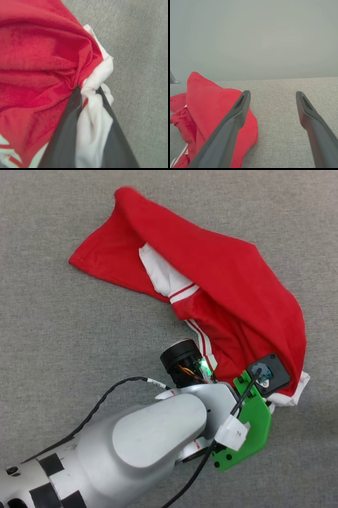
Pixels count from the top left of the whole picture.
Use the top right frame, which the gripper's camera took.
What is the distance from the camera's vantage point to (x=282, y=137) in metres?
0.197

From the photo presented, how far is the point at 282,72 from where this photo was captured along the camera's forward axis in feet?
1.967

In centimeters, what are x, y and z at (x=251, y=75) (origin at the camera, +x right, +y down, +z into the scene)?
(-1.3, -4.7, 65.8)

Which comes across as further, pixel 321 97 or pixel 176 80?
pixel 176 80

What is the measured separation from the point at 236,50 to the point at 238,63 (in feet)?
0.230

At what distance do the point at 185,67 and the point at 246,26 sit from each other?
0.467 m

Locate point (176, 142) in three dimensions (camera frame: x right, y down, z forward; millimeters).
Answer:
(-145, 109, 228)

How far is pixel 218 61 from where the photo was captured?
0.663 metres

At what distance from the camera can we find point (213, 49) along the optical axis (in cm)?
62.8

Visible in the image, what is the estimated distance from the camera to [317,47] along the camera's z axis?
0.489 meters

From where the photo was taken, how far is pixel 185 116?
20.7cm

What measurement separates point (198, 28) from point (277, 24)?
1.261 feet

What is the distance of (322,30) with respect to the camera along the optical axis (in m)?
0.449

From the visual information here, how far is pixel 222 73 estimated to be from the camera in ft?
2.297

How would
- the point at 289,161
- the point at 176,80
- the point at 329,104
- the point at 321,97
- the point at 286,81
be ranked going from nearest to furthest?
the point at 289,161 → the point at 329,104 → the point at 321,97 → the point at 286,81 → the point at 176,80

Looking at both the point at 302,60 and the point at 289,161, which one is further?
the point at 302,60

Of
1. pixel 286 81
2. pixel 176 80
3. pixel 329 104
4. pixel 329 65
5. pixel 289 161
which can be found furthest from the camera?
pixel 176 80

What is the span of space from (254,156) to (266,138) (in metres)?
0.035

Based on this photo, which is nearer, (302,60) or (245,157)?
(245,157)

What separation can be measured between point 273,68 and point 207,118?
18.53 inches

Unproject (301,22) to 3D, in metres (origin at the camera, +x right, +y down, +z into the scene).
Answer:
(0.199, -0.258, 0.454)

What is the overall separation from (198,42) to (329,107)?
65.8 cm

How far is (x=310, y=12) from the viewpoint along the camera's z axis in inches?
16.84
